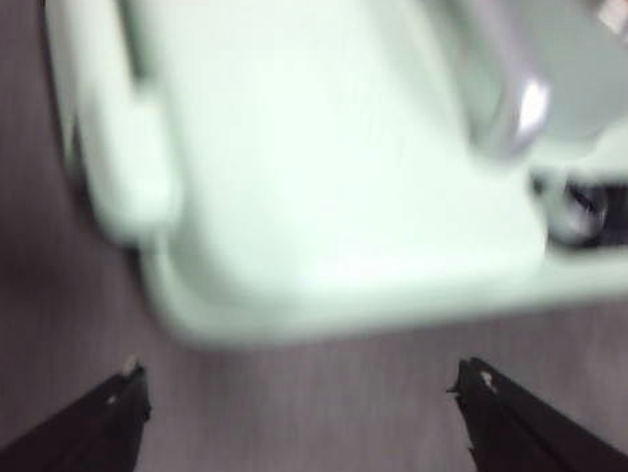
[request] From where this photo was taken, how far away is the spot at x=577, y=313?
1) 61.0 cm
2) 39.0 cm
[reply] 2
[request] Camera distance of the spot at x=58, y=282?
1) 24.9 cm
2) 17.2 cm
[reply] 1
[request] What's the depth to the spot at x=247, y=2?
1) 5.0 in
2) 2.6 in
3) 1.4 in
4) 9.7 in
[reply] 4
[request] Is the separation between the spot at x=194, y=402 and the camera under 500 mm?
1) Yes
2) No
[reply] 1
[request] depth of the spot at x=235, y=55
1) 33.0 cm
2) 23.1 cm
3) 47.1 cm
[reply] 2
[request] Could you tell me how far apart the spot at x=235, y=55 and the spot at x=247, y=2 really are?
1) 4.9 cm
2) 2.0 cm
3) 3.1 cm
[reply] 3
